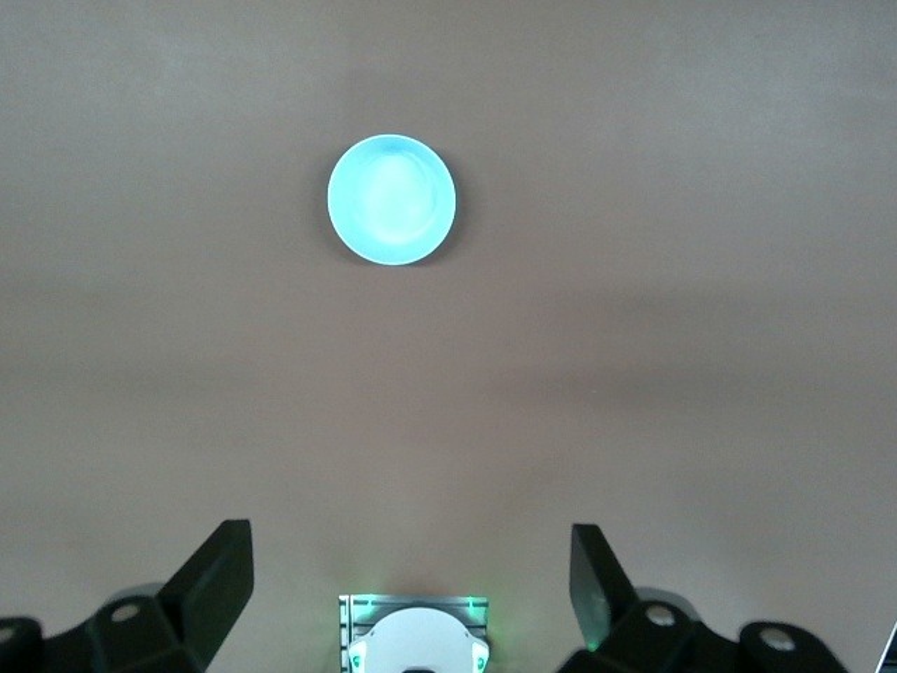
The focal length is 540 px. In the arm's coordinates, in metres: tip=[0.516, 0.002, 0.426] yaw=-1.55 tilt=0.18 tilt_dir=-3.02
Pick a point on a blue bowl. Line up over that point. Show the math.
Blue bowl: pixel (391, 198)
Spot straight below the gripper: (429, 275)
Gap right in the image ≈ -0.037 m
Gap up in the image ≈ 0.081 m
Image right, in the arm's axes = (cos(yaw), sin(yaw)) = (cos(-1.55), sin(-1.55)) = (0.021, -1.000)
Image up, in the arm's axes = (-sin(yaw), cos(yaw)) = (1.000, 0.021)
Move = gap right × image right + gap up × image up = -0.037 × (0.021, -1.000) + 0.081 × (1.000, 0.021) = (0.080, 0.039) m
Goal = tip + move = (0.516, 0.002) + (0.080, 0.039) = (0.596, 0.041) m
Distance to move = √(0.080² + 0.039²) = 0.089 m
Lined up to begin with (within 0.02 m)? 0.089 ≥ 0.02, so no
